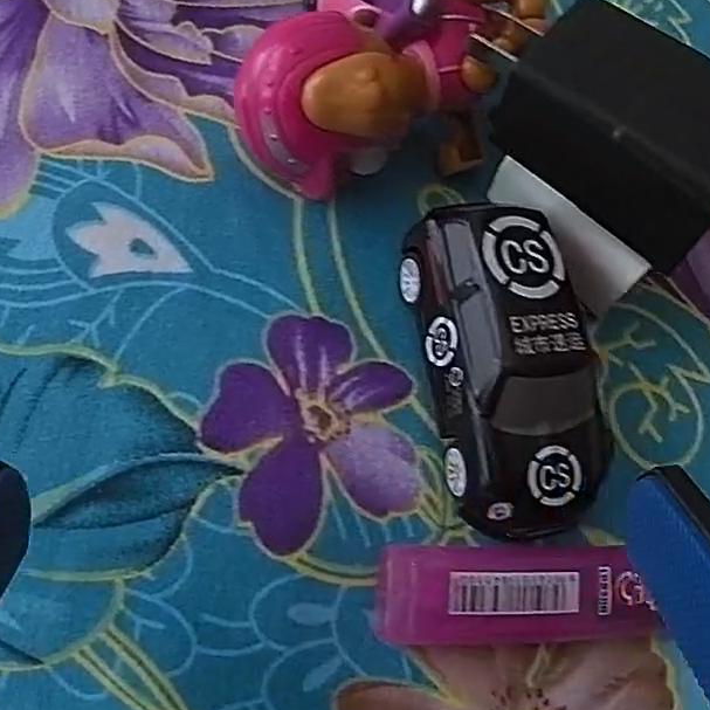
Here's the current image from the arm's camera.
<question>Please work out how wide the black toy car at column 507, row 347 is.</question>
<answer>33 mm.</answer>
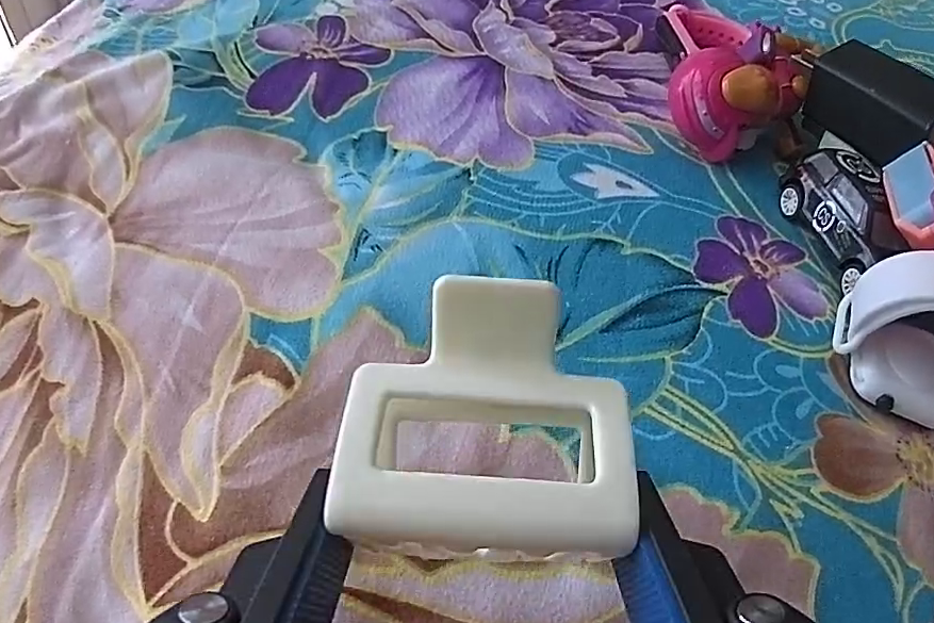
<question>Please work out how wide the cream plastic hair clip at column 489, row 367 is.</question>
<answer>50 mm.</answer>
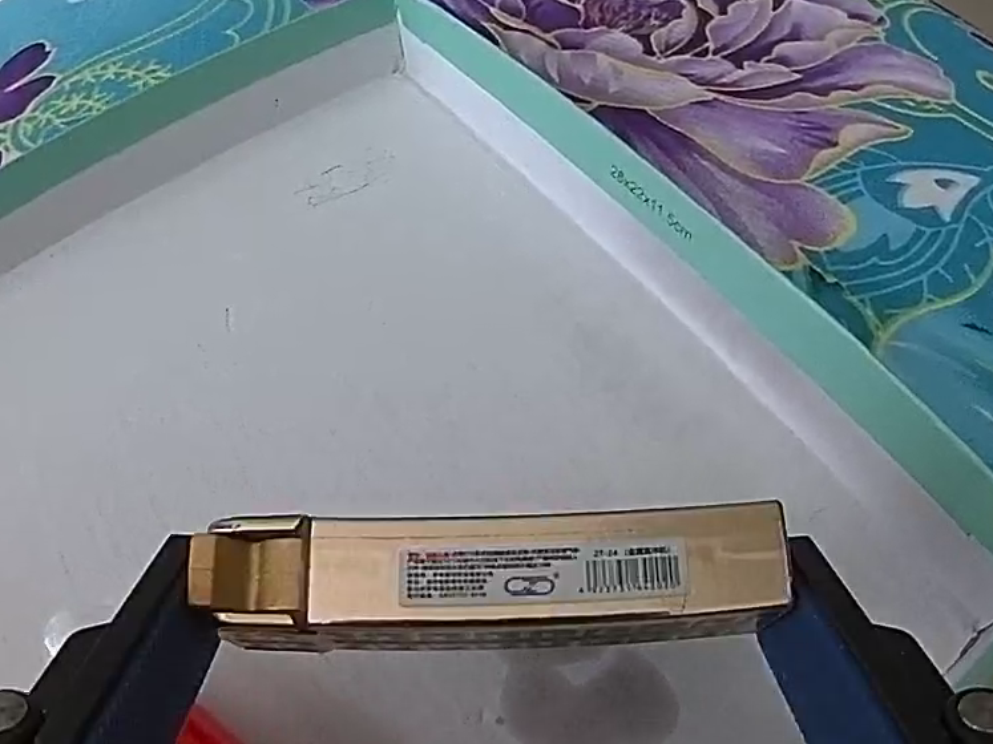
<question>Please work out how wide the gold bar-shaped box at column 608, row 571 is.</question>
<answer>17 mm.</answer>
